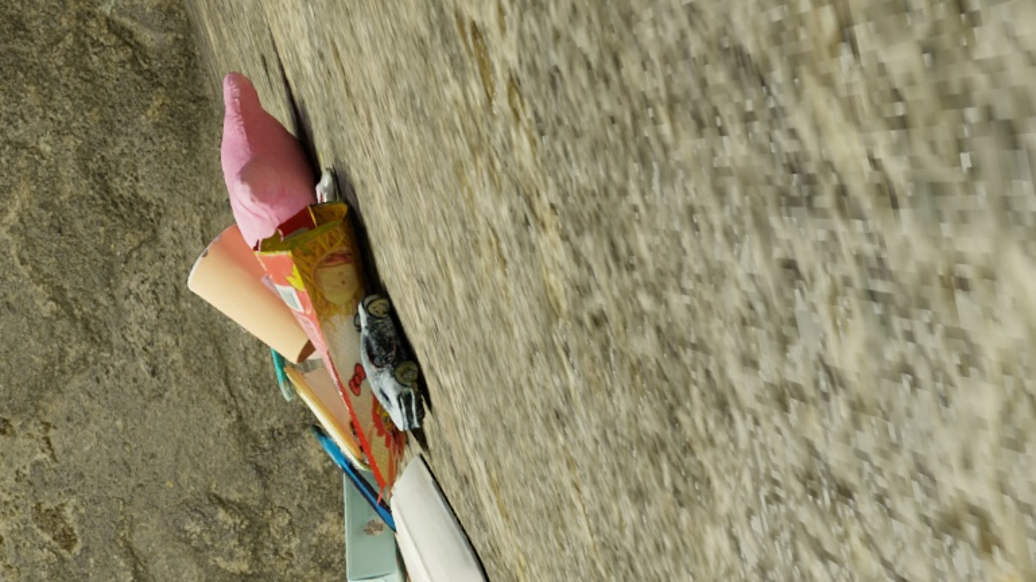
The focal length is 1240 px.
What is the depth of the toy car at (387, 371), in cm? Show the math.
Edge pixels: (361, 300), (418, 430)
Physical size ≈ 9.6 cm
Size in the image = √((418 − 361)² + (430 − 300)²) = 142 px
Depth = focal length × physical size ÷ size in the image = 1240 × 9.6 ÷ 142 = 83.8 cm
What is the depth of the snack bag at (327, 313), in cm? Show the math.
Edge pixels: (282, 224), (404, 459)
Physical size ≈ 19.7 cm
Size in the image = √((404 − 282)² + (459 − 224)²) = 265 px
Depth = focal length × physical size ÷ size in the image = 1240 × 19.7 ÷ 265 = 92.2 cm
